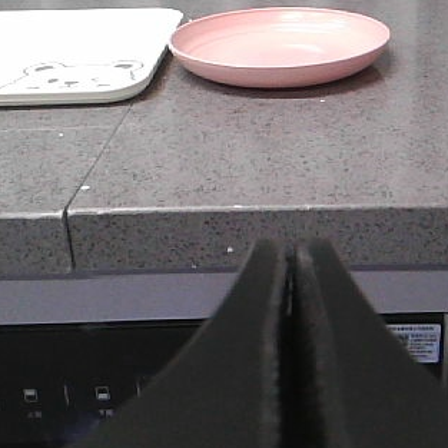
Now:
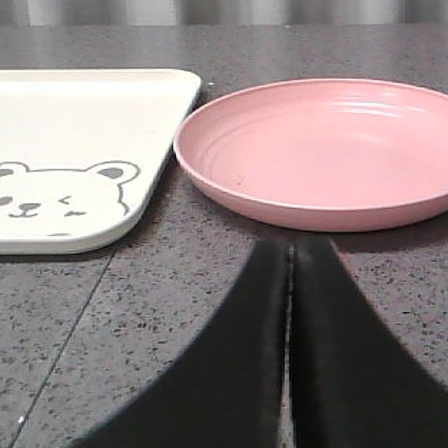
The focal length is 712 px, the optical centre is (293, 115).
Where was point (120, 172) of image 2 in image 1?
[130, 65]
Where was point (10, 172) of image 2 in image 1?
[52, 67]
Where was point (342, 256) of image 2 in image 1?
[280, 100]
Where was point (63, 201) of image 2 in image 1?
[93, 79]
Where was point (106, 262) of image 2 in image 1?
[128, 107]
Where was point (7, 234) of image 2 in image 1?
[61, 94]
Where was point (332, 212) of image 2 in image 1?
[272, 69]
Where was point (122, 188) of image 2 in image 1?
[133, 72]
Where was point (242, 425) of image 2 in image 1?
on the gripper
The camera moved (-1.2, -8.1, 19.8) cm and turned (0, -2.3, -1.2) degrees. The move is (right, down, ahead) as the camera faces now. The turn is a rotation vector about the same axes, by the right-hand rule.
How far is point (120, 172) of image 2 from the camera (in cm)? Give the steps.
Match in image 1: (130, 65)
Lens distortion: small
Without the rotation = (130, 65) rotated by (0, 2.3, 1.2) degrees = (161, 62)
Shift in y = 62 − 172 = -110 px
Pixels from centre = 62 − 115 = -53 px
Depth = (focal length × move down − pixels from centre × move ahead) / shift = (712 × (-8.1) − (-53) × 19.8) / (-110) = (-5767.2 − (-1049.4)) / (-110) = -4717.8 / (-110) = 42.9 cm
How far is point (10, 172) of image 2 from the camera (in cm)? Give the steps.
Match in image 1: (52, 67)
Lens distortion: small
Without the rotation = (52, 67) rotated by (0, 2.3, 1.2) degrees = (84, 63)
Shift in y = 63 − 172 = -109 px
Pixels from centre = 63 − 115 = -52 px
Depth = (focal length × move down − pixels from centre × move ahead) / shift = (712 × (-8.1) − (-52) × 19.8) / (-109) = (-5767.2 − (-1029.6)) / (-109) = -4737.6 / (-109) = 43.5 cm
